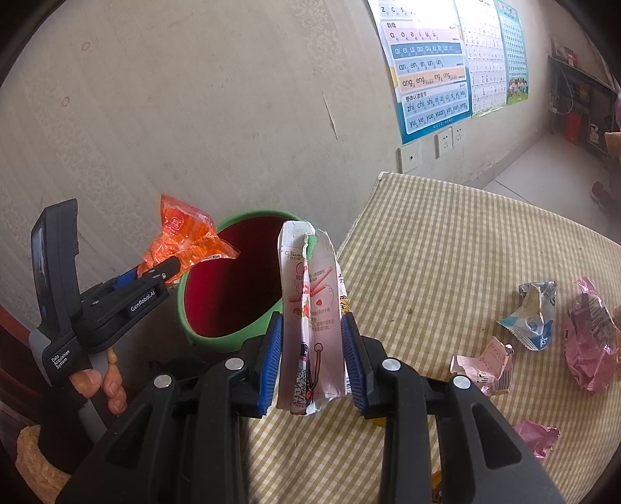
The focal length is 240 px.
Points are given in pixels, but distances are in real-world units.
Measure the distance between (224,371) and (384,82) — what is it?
620mm

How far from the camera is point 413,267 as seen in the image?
0.275 m

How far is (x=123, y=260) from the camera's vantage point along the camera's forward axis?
0.420m

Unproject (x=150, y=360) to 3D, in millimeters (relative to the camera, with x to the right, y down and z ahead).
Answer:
(-560, 347, 646)

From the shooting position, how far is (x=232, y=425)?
1.94 inches

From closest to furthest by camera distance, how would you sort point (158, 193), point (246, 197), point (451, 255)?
point (451, 255) < point (158, 193) < point (246, 197)

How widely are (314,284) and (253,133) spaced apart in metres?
0.395

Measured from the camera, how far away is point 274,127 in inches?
16.34

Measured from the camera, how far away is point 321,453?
0.177m

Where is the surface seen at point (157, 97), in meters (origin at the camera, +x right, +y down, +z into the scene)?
(-0.263, -0.283, 0.273)

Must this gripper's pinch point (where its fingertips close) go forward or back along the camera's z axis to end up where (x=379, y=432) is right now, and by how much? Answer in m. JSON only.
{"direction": "forward", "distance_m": 0.046}

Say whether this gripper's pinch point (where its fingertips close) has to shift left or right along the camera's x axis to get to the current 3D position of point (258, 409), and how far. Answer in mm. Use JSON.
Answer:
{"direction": "left", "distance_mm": 17}

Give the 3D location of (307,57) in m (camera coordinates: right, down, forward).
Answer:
(-0.006, -0.398, 0.339)

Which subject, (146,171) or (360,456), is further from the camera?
(146,171)

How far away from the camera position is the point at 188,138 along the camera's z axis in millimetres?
352

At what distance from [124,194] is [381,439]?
1.807 feet

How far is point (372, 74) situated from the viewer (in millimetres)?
408

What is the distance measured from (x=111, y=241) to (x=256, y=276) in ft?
1.128

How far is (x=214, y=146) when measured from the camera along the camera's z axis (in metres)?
0.385

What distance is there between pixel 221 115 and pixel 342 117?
0.858 ft

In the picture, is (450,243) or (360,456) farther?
(450,243)

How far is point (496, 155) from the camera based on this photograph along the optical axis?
2.661ft

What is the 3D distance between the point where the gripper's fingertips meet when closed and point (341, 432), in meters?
0.144

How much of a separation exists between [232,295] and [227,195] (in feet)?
0.683

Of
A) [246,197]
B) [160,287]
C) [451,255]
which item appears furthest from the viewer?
[246,197]

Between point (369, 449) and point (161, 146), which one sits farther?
point (161, 146)

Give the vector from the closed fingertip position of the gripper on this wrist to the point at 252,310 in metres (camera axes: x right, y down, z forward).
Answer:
(-0.130, 0.071, 0.383)
